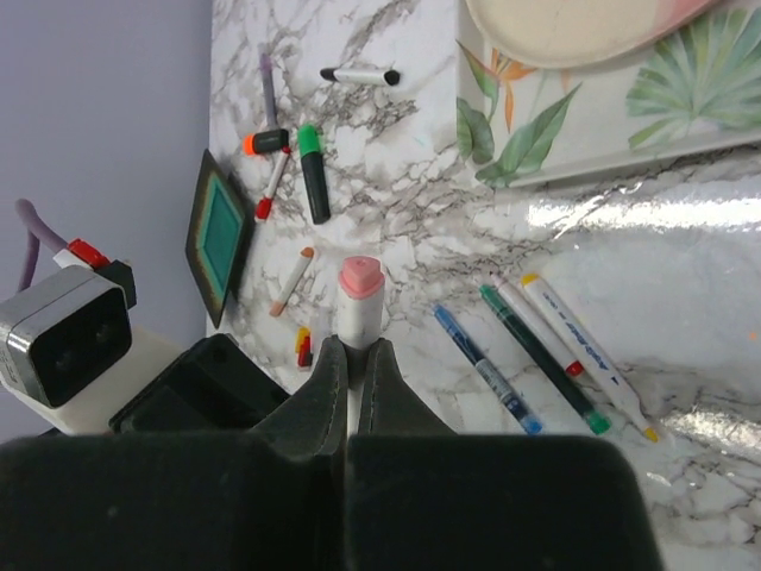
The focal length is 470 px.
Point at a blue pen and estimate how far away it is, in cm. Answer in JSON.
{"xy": [497, 383], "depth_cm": 30.6}
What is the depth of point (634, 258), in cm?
24.2
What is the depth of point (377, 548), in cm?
2.9
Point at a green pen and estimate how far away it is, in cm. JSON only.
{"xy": [572, 393], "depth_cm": 26.4}
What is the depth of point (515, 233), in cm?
30.1
